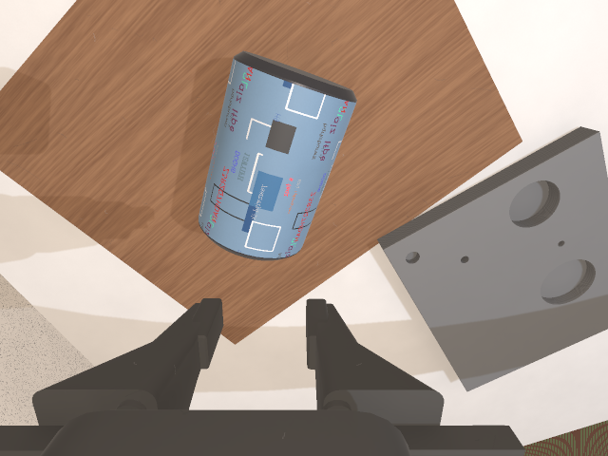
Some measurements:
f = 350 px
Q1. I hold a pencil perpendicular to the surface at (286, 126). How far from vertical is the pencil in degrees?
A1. 2 degrees

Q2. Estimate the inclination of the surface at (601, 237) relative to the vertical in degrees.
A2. 90 degrees

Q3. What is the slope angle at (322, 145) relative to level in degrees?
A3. 35 degrees

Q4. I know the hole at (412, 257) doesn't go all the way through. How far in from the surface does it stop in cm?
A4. 0.6 centimetres

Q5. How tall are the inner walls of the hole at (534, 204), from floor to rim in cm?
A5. 1.3 centimetres

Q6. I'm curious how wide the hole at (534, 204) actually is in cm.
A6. 4.1 centimetres

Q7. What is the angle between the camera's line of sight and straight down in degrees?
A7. 28 degrees

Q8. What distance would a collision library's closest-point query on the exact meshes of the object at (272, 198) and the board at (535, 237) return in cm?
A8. 7.3 centimetres

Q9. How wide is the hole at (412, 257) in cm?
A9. 1.2 centimetres

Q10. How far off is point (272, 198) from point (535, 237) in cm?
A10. 23.5 centimetres

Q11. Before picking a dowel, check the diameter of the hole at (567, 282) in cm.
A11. 5.1 centimetres

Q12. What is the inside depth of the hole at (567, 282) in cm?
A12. 1.0 centimetres

